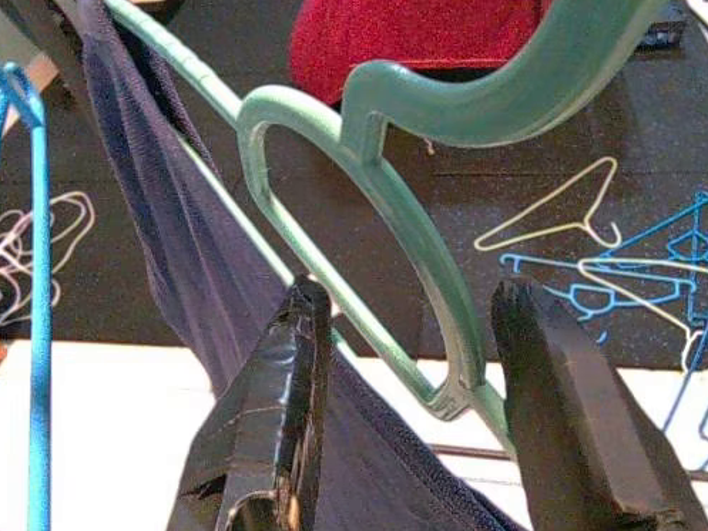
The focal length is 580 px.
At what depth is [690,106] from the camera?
1.17m

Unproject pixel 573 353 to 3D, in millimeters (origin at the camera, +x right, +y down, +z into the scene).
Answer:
(29, 12, 78)

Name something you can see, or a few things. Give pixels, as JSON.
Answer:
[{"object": "green hanger", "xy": [365, 207]}]

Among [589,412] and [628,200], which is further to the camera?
[628,200]

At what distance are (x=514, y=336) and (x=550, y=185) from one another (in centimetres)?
107.6

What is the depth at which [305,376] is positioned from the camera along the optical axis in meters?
0.08

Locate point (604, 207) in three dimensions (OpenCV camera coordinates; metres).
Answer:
(0.454, -0.105, 1.047)

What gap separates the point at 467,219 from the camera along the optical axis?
107.3cm

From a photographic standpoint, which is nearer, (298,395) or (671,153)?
(298,395)

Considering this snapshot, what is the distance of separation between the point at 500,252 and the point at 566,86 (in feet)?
3.17

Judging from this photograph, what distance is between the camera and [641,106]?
3.900 ft

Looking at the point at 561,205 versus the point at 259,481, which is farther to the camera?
the point at 561,205

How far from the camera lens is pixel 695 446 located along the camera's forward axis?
79.3cm

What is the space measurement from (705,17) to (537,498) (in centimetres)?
158.3

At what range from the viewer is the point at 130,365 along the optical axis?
101.1 cm

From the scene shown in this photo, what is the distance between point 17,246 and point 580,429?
1.29 m

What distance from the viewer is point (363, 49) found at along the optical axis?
3.561 ft

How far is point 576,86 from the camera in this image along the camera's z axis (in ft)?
0.26
